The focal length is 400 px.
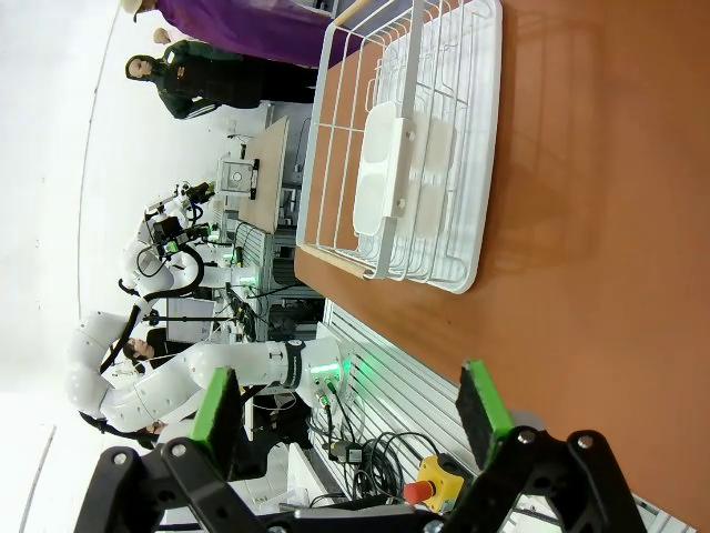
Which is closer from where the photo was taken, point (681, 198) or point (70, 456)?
point (681, 198)

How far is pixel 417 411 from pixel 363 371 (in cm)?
22.8

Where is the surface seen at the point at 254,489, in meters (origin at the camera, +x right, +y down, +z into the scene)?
(-0.754, 1.598, 2.639)

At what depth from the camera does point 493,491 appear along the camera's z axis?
0.282ft

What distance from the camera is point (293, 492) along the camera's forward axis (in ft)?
4.054

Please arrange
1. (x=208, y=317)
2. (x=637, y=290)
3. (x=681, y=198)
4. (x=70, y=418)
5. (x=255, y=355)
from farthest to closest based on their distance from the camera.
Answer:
(x=70, y=418) → (x=208, y=317) → (x=255, y=355) → (x=637, y=290) → (x=681, y=198)

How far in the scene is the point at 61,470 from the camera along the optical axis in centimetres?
274.4

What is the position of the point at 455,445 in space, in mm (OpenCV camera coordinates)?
(173, 300, 647)

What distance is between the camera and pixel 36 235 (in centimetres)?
325.9

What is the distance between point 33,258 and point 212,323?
244.2 centimetres

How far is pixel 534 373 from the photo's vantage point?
16.22 inches

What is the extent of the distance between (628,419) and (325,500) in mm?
949

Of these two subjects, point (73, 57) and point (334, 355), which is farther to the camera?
point (73, 57)

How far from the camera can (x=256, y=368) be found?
940 millimetres

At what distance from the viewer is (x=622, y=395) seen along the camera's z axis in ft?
1.012

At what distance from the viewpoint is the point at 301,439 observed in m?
2.108

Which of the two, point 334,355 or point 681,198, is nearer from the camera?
point 681,198

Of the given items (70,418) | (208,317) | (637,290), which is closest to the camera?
(637,290)

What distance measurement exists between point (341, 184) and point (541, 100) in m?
0.558

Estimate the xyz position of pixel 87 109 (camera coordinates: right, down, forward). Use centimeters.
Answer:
(-283.9, -173.5, 332.7)

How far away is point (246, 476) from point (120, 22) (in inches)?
181.01

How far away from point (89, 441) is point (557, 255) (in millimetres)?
4412

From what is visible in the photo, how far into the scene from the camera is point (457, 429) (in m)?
0.646
